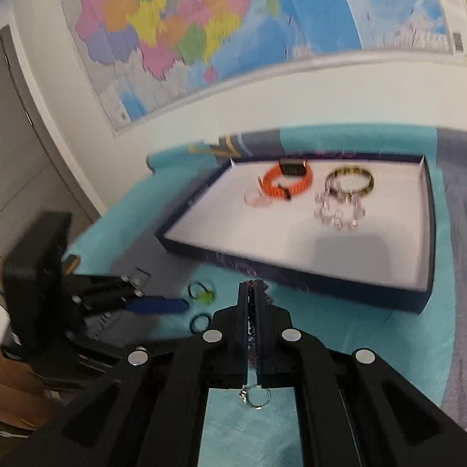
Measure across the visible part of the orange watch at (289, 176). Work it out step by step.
True size: about 7.0 cm
Endpoints: (263, 192), (309, 165)
Apparent size = sqrt((309 - 263)^2 + (192 - 165)^2) = 53 px
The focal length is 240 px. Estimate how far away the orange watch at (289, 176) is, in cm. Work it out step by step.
Distance from the camera = focal length * true size / apparent size = 240 * 7.0 / 53 = 31.7 cm
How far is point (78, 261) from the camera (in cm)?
38.0
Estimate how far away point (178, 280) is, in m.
0.25
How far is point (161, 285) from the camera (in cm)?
25.6
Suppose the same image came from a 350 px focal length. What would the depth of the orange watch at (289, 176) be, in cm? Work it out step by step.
Distance from the camera = focal length * true size / apparent size = 350 * 7.0 / 53 = 46.2 cm
